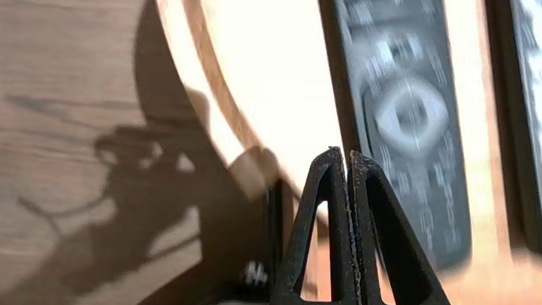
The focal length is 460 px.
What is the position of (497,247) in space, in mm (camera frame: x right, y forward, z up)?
(119, 230, -50)

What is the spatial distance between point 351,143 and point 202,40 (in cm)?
8.1

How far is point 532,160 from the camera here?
0.21 meters

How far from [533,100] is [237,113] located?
0.14 metres

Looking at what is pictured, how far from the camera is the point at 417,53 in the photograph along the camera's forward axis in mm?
196

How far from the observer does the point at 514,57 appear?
203 mm

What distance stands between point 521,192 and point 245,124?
14.0 centimetres

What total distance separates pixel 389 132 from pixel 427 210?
0.132 ft

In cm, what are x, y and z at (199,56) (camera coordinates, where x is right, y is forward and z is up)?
(-3.0, 20.3, 4.1)

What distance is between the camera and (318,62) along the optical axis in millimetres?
212

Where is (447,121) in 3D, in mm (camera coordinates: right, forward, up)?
(78, 199, 14)

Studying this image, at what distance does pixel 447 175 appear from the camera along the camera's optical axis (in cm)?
20.1

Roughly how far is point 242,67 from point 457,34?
4.09 inches

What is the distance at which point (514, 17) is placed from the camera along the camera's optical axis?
7.82 inches

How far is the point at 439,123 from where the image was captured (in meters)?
0.20

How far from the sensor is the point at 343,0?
19.2cm

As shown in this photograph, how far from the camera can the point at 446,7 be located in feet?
0.70

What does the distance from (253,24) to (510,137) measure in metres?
0.14
